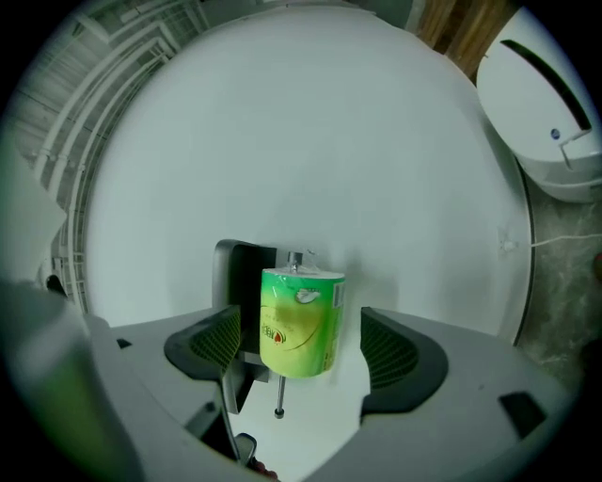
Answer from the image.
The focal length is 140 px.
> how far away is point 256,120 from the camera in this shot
253 mm.
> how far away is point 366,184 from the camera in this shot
218 mm.
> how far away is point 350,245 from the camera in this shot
216 mm.
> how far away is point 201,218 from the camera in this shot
248 mm.
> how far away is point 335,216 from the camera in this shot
222 mm.
